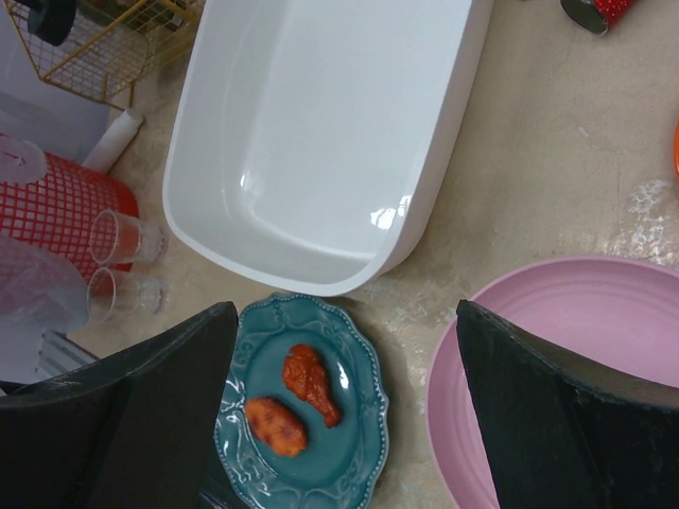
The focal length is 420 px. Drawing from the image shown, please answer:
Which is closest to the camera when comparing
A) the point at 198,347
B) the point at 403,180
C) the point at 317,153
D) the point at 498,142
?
the point at 198,347

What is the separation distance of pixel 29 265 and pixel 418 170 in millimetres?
435

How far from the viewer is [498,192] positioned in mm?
305

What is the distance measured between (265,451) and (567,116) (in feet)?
1.215

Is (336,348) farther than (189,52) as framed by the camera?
No

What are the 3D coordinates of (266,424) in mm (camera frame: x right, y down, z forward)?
(-71, 144, 365)

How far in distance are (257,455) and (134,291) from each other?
23.7 cm

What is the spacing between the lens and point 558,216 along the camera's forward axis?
280 mm

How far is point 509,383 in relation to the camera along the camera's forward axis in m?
0.099

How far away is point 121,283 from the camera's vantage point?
469mm

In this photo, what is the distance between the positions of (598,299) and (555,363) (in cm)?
20.1

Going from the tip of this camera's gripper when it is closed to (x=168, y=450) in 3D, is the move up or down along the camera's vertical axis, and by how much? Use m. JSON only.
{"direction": "down", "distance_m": 0.025}

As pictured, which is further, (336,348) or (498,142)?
(336,348)

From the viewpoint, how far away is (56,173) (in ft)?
1.607

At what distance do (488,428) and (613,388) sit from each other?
5.2cm

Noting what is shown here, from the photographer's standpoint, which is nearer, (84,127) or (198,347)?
(198,347)

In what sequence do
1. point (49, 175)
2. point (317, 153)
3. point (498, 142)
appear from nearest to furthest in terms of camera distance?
1. point (498, 142)
2. point (317, 153)
3. point (49, 175)

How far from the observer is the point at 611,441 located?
61 mm

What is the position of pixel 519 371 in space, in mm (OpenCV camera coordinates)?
(39, 25, 93)

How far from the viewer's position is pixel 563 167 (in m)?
0.281

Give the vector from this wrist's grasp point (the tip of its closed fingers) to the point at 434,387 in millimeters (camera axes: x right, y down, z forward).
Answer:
(62, 70, 140)

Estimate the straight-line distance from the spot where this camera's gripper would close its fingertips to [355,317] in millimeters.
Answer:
214

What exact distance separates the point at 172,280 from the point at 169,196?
150 mm

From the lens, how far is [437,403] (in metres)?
0.290

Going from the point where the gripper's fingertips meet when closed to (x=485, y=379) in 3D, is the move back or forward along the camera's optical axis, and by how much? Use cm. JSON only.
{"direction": "back", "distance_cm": 3.2}

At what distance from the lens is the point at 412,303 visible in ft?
1.096

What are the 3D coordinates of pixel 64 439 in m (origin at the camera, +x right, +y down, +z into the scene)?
(-0.042, 0.026, 0.060)
